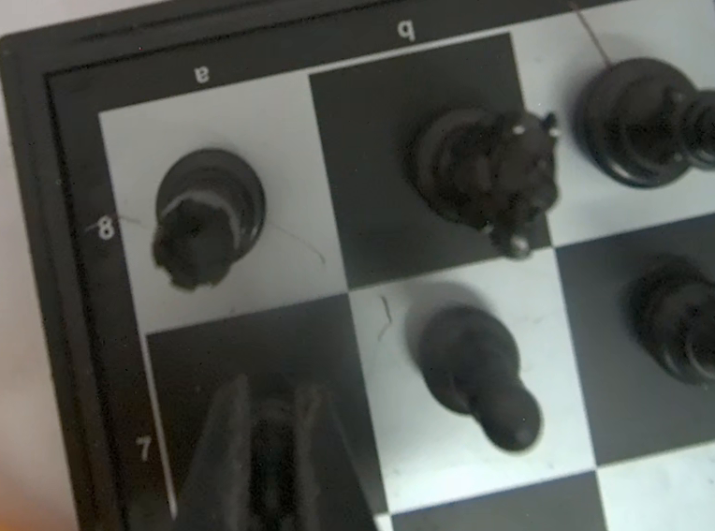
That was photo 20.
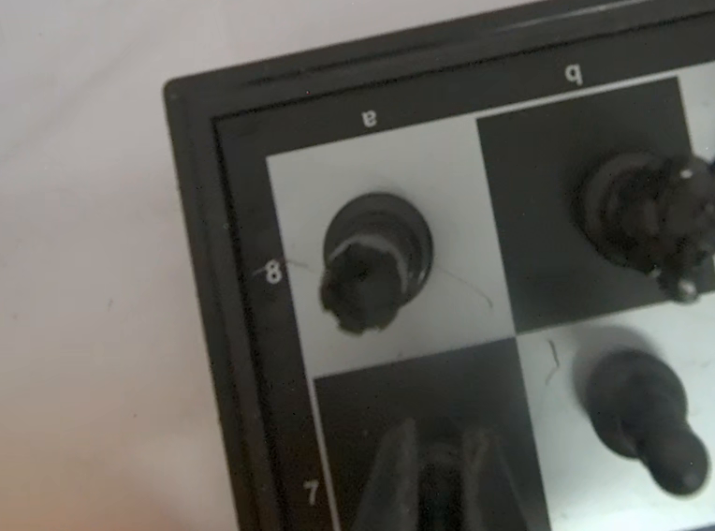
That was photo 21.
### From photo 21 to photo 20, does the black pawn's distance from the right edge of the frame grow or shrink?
grow

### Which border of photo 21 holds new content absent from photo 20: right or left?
left

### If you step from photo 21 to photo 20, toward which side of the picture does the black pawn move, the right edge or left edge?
left edge

